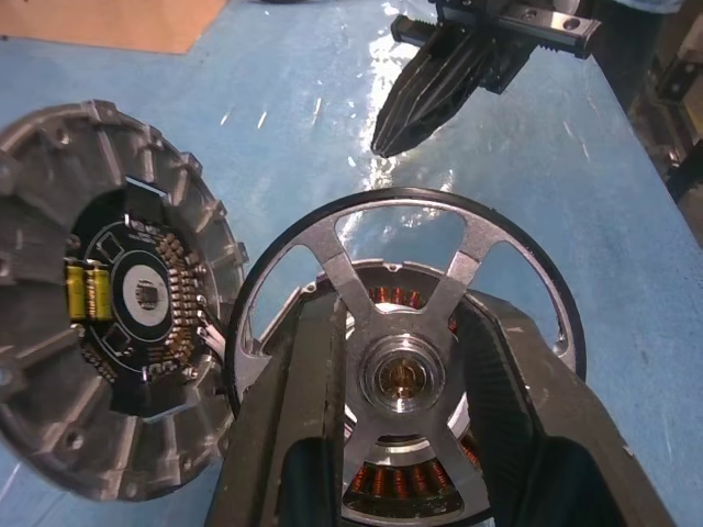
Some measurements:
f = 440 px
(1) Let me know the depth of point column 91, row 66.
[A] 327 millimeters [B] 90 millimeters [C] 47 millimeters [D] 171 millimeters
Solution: A
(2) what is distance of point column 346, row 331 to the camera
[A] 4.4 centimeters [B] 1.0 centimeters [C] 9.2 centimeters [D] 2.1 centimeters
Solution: C
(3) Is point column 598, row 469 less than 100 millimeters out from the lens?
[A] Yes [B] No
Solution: A
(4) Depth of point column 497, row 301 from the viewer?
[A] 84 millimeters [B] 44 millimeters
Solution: A
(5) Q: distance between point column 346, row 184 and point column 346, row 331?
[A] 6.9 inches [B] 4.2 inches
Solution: A
